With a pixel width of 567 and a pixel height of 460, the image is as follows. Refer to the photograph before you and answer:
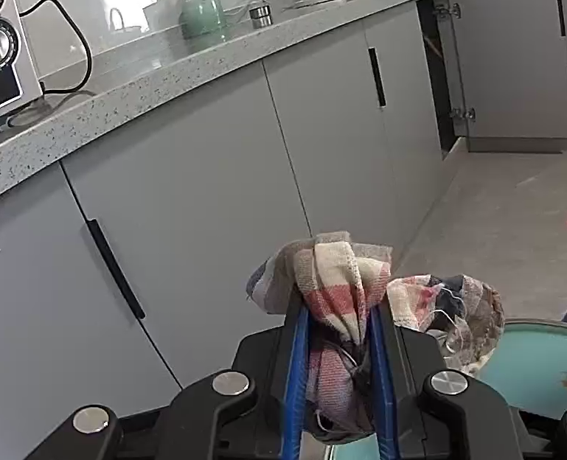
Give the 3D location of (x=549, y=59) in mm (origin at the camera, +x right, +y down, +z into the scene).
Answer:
(1028, -652, 1461)

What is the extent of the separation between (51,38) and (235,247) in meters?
0.747

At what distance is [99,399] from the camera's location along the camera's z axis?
54.1cm

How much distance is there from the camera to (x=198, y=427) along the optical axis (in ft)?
0.225

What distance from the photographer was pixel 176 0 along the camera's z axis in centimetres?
124.5

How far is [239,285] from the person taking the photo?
747 mm

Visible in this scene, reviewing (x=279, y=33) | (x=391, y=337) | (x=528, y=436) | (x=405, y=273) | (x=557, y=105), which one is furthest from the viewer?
(x=557, y=105)

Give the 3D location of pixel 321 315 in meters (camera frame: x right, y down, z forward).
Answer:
(0.009, 0.020, 0.106)

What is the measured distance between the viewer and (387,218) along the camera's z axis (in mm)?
1194

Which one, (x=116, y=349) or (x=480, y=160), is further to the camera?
(x=480, y=160)

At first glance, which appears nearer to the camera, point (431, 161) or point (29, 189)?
point (29, 189)

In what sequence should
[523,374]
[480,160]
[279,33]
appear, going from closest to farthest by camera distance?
[523,374] → [279,33] → [480,160]

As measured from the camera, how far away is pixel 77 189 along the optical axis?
19.61 inches

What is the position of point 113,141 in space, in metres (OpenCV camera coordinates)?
(-0.213, -0.105, 0.530)

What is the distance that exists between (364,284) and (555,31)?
1.793m

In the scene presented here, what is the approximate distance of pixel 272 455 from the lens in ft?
0.222

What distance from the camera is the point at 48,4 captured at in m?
0.929

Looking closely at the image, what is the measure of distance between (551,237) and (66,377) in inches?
52.91

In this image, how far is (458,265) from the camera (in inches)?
50.80

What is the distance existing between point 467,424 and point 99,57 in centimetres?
122.9

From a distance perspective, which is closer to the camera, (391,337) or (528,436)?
(528,436)

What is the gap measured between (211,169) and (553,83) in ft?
4.961

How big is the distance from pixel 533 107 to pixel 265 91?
1382 mm
